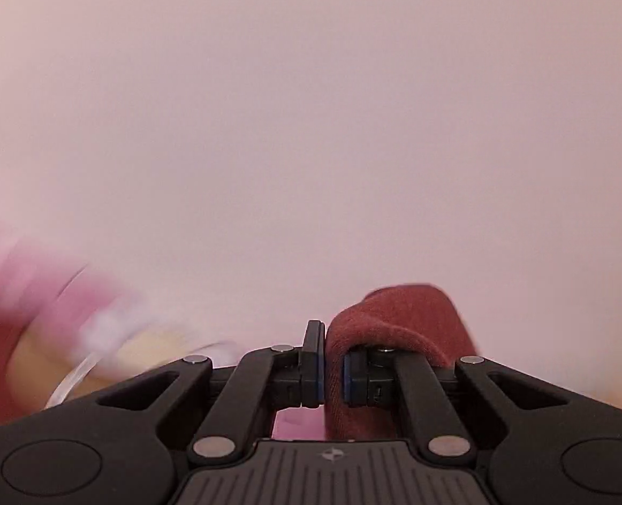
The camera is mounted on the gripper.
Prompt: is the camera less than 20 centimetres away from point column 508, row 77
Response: Nope

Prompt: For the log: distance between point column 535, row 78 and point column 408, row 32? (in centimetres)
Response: They're about 14.5 centimetres apart.

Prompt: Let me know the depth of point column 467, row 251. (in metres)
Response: Looks like 0.402 metres.

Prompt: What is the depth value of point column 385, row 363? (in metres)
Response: Approximately 0.103 metres.

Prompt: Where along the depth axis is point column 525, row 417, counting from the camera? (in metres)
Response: Somewhere near 0.061 metres.

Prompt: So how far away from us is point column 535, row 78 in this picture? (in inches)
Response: Estimated at 13.5 inches.

